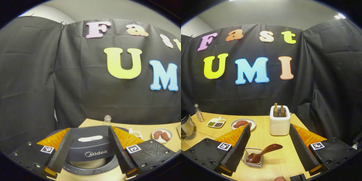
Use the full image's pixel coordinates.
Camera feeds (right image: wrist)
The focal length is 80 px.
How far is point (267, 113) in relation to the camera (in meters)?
0.942

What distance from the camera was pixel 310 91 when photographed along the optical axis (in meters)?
0.940

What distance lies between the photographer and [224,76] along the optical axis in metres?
0.785

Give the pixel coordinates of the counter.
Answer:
[281, 163]

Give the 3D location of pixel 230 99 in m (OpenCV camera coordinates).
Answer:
(-0.468, 0.116, 0.826)

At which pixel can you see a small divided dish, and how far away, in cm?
(215,122), 54.4 cm

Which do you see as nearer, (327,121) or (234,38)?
(327,121)

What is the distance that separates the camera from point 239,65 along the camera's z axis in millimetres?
821

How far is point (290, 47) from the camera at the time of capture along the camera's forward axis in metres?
0.956

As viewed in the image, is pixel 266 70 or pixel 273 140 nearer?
pixel 273 140

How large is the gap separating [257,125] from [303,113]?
22.94 inches

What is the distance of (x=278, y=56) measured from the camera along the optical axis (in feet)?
3.040

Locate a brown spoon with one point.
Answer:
(253,157)

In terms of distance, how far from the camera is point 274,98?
37.16 inches

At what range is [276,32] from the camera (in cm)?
90.9

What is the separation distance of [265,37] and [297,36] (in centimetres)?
53.3

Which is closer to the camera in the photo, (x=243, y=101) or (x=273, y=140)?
(x=273, y=140)

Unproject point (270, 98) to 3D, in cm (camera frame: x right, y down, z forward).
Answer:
(-0.7, 10.7, 93.4)

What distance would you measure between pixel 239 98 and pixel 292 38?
1216mm

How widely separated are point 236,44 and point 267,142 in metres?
1.147
